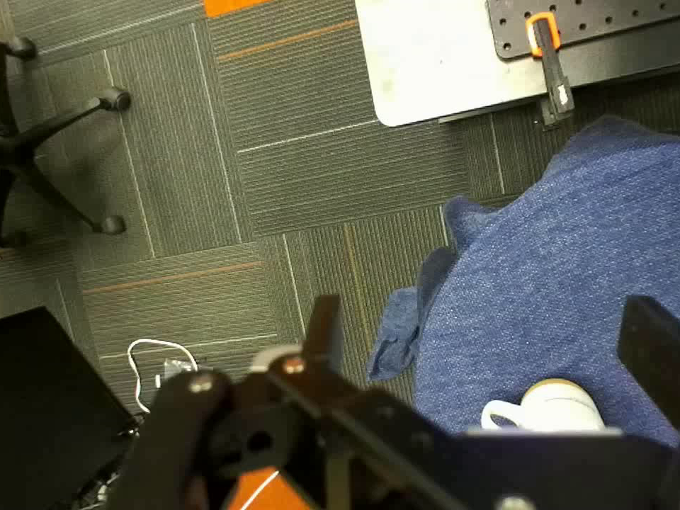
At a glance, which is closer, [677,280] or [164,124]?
[677,280]

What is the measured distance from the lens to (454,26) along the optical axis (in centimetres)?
59.2

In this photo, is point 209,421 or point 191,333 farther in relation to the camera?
point 191,333

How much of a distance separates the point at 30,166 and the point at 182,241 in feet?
1.489

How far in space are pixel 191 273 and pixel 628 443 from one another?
157.1 centimetres

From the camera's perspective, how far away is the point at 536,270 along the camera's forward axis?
22.73 inches

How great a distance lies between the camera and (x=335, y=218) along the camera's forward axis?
4.703 feet

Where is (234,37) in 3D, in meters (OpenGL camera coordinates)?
(-0.279, 0.583, -1.422)

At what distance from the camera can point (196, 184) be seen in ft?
5.019

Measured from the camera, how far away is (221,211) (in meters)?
1.525

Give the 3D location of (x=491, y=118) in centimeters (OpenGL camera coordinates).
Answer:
(38.0, 34.2, -127.6)

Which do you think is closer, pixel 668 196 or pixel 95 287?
pixel 668 196

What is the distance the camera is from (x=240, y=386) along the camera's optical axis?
11.9cm

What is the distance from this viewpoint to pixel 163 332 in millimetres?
1646

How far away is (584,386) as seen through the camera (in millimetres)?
580

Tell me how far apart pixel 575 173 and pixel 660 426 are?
0.303 metres

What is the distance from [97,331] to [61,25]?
91.2cm

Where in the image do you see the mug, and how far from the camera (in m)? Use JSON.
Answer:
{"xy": [558, 407], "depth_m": 0.513}
